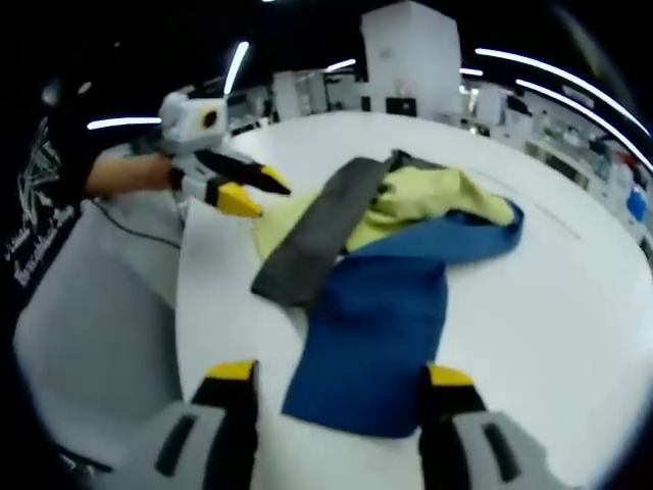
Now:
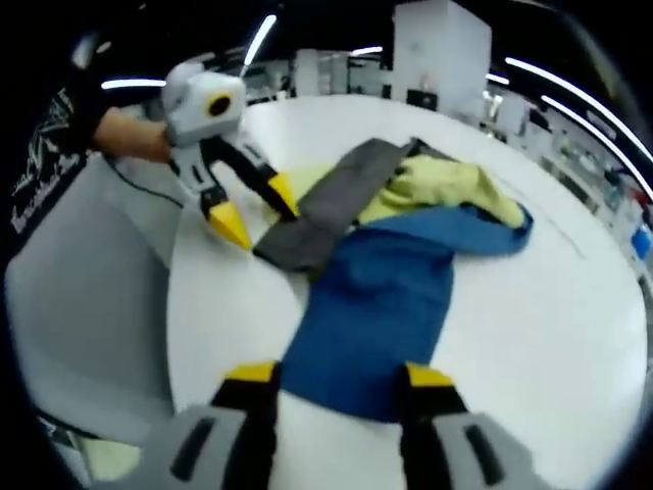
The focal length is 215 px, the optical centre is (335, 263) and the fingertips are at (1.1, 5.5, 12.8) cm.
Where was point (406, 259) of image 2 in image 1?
[397, 280]
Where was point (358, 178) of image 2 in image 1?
[343, 202]
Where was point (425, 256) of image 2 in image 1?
[416, 273]
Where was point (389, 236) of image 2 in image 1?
[377, 260]
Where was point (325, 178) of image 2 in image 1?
[312, 207]
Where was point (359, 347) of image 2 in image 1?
[360, 371]
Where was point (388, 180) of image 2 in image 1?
[372, 200]
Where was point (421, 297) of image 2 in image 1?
[416, 316]
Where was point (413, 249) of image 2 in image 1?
[403, 269]
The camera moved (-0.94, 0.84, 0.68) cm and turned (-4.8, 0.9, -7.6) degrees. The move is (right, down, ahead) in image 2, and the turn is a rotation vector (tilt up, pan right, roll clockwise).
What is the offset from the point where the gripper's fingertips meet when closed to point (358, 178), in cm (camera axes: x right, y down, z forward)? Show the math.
In image 1: (343, 202)
Lens distortion: small
Corrected for the turn = (343, 202) rotated by (4.8, -0.9, 7.6) degrees = (349, 184)
Parallax in x = 349 − 358 = -9 px, too small to triangulate
Depth ≈ 24.0 cm
Right of the camera ≈ 2.8 cm
Down from the camera ≈ -10.2 cm
Offset = (right, down, depth) − fingertips = (2.8, -10.2, 24.0) − (1.1, 5.5, 12.8) = (1.7, -15.7, 11.2) cm
Would the fingertips close on that exact spot? no
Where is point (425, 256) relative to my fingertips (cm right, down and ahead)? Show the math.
In image 1: (416, 273)
Lens distortion: too large to triangulate
Depth ≈ 15.6 cm
Right of the camera ≈ 7.0 cm
Down from the camera ≈ -0.5 cm
Offset = (right, down, depth) − fingertips = (7.0, -0.5, 15.6) − (1.1, 5.5, 12.8) = (5.9, -6.0, 2.8) cm
Would the fingertips close on that exact spot? no
